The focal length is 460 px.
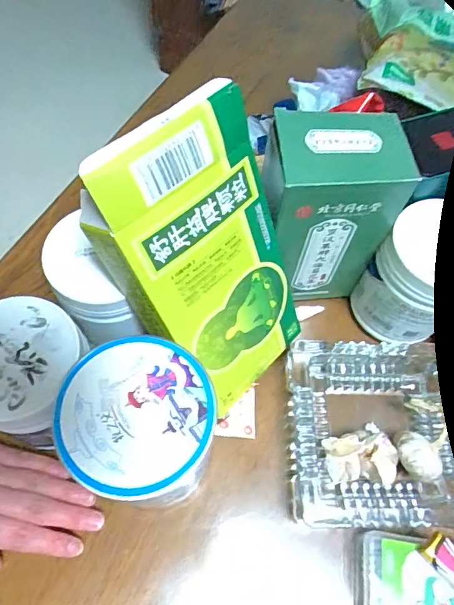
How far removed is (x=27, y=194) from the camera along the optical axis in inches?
52.83

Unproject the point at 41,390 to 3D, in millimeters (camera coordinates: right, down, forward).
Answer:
(-120, 57, 296)

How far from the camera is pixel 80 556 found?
0.357 metres

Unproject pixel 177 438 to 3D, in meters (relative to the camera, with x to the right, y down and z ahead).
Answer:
(-0.029, 0.081, 0.272)

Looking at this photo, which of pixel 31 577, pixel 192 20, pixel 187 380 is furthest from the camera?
pixel 192 20

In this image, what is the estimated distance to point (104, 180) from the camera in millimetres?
243

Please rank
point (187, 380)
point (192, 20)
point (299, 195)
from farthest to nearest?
point (192, 20), point (299, 195), point (187, 380)

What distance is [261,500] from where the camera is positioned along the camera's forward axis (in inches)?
15.37

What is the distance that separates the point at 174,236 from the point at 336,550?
28.6cm

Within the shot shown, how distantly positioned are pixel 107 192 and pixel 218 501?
0.272m

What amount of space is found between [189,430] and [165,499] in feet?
0.440

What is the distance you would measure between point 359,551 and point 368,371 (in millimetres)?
150

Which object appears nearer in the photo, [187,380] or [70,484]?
[187,380]

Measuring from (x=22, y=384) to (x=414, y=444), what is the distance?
29.5 cm

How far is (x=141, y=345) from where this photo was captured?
0.295 m

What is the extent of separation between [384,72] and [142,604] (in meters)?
0.510

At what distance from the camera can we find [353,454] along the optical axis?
35.5cm

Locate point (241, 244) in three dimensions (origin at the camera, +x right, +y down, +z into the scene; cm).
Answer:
(1.0, -4.2, 32.5)

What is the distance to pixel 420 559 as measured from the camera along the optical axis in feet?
1.101

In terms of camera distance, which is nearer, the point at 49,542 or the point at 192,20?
the point at 49,542

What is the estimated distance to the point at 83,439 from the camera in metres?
0.268

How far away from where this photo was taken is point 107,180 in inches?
9.60

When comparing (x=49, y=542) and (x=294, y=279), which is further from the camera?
(x=294, y=279)
